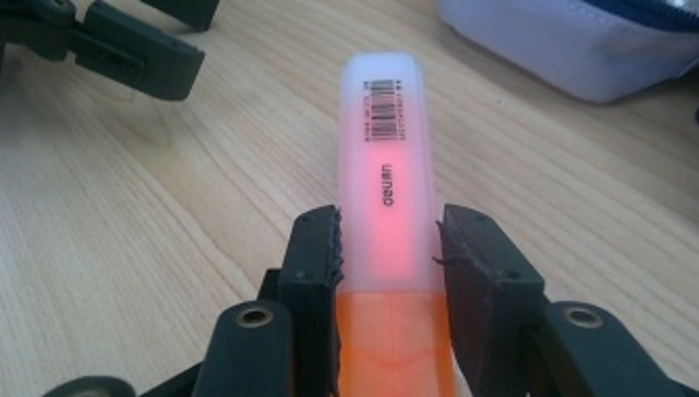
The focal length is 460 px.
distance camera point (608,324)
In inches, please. ~2.6 in
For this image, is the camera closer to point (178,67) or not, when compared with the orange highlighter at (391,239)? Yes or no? No
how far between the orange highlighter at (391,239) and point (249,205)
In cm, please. ~7.9 cm
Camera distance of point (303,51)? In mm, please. ~211 mm
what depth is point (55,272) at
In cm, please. ~15.1 cm
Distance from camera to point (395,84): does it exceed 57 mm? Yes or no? Yes
